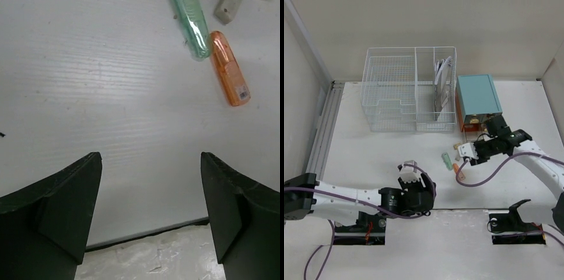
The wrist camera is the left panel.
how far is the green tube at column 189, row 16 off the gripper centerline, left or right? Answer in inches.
1.5 in to the right, more or less.
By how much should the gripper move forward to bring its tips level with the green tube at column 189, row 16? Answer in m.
Still 0.166 m.
